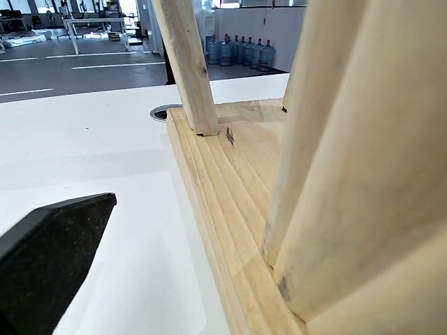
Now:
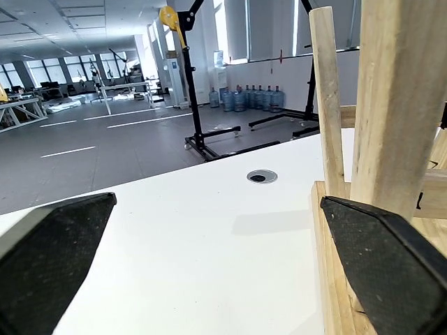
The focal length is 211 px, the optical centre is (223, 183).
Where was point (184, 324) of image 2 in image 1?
out of view
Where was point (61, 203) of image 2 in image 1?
on the gripper
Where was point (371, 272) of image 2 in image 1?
on the gripper
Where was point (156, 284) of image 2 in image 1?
out of view
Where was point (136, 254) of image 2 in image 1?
out of view
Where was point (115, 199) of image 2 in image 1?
on the gripper
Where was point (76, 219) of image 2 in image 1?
on the gripper
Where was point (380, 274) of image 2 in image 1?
on the gripper
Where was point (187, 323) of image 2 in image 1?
out of view
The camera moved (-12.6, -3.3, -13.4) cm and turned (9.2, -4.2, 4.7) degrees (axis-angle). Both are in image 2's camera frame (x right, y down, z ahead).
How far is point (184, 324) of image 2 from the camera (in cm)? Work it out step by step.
Match in image 1: out of view, so can't triangulate
Depth by eye ~ 19.7 cm
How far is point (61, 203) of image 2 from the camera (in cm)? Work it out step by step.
Match in image 1: it moves with the camera, so can't triangulate
Depth by eye ~ 7.0 cm
